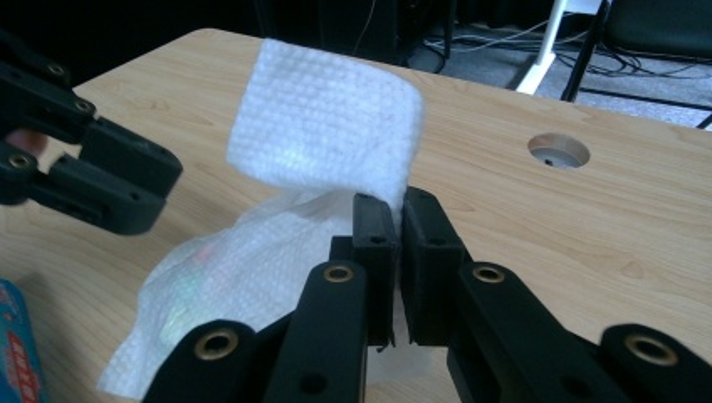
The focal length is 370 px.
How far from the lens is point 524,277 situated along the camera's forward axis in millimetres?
230

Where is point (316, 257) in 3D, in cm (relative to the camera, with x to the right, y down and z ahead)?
(-1.4, 2.1, 13.5)

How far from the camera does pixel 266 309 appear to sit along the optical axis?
137 millimetres

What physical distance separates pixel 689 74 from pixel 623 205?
1768 millimetres

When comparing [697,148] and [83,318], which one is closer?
[83,318]

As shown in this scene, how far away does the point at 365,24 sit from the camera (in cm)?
136.9

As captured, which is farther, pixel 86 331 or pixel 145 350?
pixel 86 331

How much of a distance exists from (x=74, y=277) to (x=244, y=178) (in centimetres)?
13.9

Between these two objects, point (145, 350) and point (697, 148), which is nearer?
point (145, 350)

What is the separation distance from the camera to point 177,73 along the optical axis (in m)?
0.47

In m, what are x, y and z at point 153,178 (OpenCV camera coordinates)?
(-0.091, -0.010, 0.163)

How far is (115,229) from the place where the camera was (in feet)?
0.47

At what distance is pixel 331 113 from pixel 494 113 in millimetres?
291

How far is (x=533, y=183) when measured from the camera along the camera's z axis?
288 mm

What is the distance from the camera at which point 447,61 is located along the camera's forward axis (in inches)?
67.23

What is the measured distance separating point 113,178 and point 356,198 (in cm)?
10.2

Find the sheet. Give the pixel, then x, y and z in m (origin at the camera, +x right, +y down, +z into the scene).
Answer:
(323, 133), at (-0.010, -0.022, 0.117)

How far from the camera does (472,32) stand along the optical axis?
1927 millimetres
